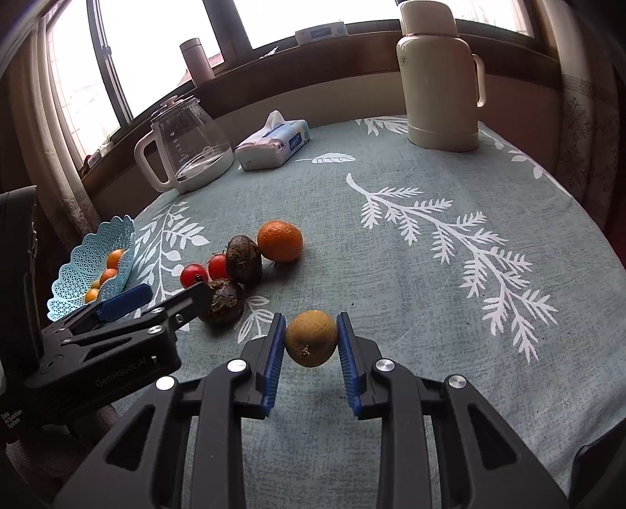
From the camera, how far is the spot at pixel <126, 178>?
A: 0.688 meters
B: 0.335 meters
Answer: A
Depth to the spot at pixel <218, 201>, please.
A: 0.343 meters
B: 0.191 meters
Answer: A
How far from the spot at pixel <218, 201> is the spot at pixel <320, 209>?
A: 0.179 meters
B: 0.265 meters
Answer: A
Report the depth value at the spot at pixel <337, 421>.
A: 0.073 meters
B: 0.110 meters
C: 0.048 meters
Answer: B
